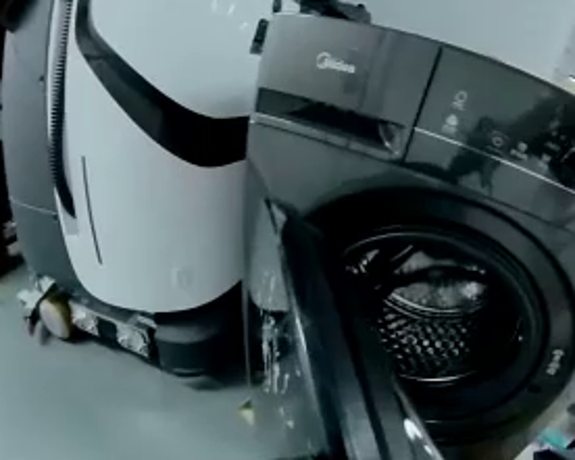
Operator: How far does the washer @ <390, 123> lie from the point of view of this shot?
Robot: ~13.1 inches.
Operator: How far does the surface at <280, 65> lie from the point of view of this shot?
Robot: ~15.1 inches.
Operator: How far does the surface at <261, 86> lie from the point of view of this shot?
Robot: ~16.0 inches.
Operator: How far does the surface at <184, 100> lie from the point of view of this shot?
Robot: ~25.5 inches.
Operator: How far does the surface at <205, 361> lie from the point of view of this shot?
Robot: ~32.5 inches.
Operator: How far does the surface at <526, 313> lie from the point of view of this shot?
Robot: ~12.5 inches.
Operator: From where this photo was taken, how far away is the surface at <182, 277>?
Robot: ~30.5 inches.
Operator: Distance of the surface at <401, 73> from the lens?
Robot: ~12.2 inches.
